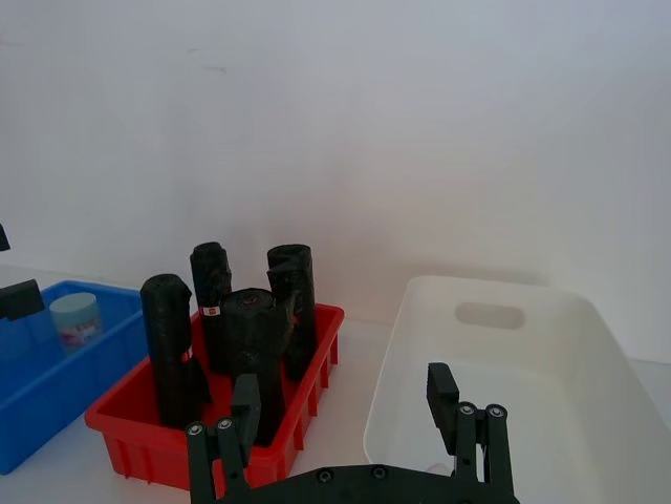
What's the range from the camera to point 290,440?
About 36.3 cm.
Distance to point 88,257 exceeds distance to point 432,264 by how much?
About 17.2 cm.
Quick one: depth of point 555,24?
About 42.3 cm.
